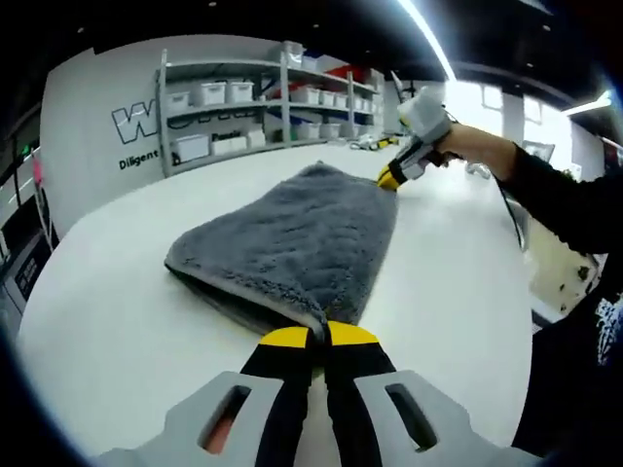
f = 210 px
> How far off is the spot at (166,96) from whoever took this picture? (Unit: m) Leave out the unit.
1.440
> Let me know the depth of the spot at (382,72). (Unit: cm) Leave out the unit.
439.2
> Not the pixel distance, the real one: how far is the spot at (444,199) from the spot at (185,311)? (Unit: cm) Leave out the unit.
43.9
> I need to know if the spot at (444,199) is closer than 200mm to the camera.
No.
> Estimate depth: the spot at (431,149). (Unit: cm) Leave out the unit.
24.9
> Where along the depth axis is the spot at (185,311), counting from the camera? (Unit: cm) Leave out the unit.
14.0
